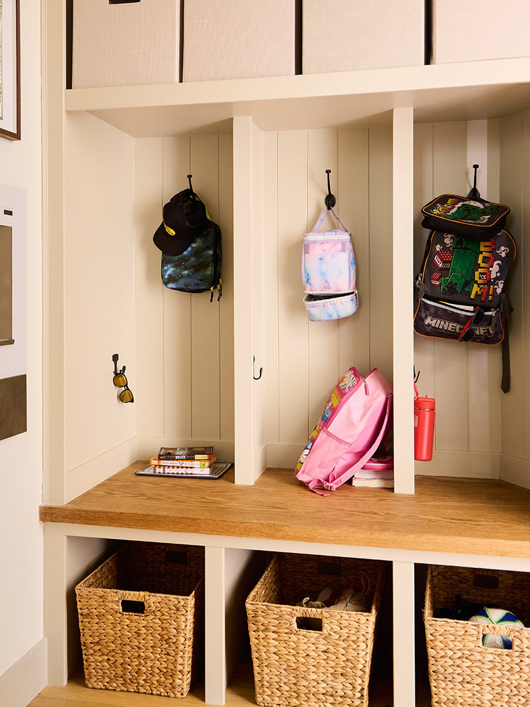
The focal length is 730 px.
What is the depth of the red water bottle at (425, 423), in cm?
267.6
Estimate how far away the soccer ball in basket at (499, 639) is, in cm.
230.3
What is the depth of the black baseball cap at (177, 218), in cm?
283.8
